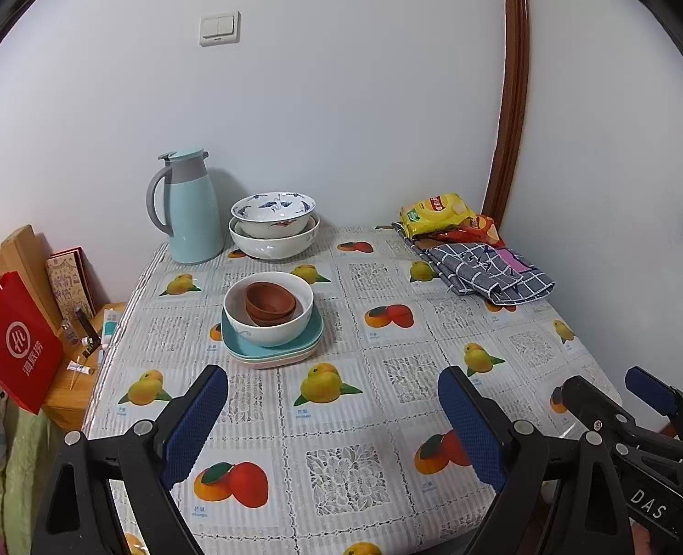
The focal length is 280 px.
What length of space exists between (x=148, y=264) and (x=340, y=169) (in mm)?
517

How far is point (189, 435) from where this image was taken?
0.236ft

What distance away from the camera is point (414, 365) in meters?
0.382

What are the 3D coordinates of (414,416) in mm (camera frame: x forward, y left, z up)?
(311, -92, -170)

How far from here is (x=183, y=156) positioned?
17.25 inches

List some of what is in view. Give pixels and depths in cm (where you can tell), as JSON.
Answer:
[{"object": "fruit-print table", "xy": [384, 386], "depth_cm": 35.0}, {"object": "larger white bowl", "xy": [273, 243], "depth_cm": 51.9}, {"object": "light-blue thermos jug", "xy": [189, 206], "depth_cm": 49.1}, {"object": "red paper bag", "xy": [16, 340]}, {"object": "blue-patterned bowl", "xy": [273, 206], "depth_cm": 65.1}, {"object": "folded checked cloth", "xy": [489, 273]}]

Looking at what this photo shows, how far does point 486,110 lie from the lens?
0.659m

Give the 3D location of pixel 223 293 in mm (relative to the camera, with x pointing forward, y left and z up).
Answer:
(477, 211, -27)

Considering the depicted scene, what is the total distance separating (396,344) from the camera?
413 millimetres

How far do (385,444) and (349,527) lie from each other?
107 millimetres

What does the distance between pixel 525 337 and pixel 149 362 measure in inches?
24.77

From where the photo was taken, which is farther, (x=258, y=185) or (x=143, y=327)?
(x=258, y=185)

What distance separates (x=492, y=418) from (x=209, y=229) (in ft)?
1.958

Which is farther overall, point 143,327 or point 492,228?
point 492,228

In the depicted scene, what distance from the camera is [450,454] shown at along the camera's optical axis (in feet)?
0.876

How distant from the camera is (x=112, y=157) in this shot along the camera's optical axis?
483 mm

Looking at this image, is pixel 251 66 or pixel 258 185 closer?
pixel 251 66

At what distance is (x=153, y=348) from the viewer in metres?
0.356
